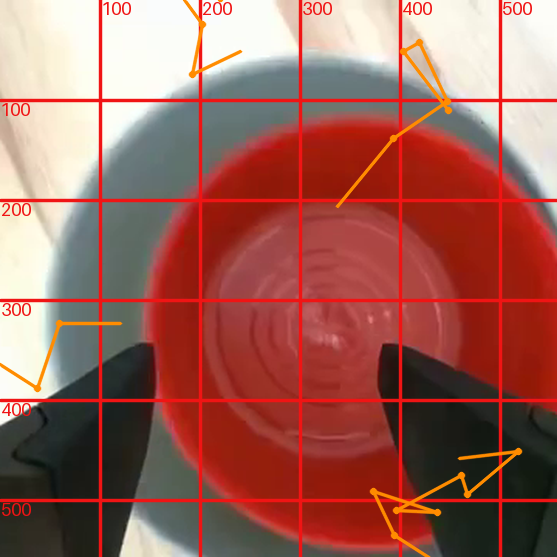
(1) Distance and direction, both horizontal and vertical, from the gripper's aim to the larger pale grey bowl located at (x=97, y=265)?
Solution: You'd go 0.049 m left and 0.008 m up.
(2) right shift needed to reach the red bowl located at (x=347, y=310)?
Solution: Yes
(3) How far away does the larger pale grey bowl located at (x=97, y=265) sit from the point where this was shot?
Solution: Looks like 0.153 m.
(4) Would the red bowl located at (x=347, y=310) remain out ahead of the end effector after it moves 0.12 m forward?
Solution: No
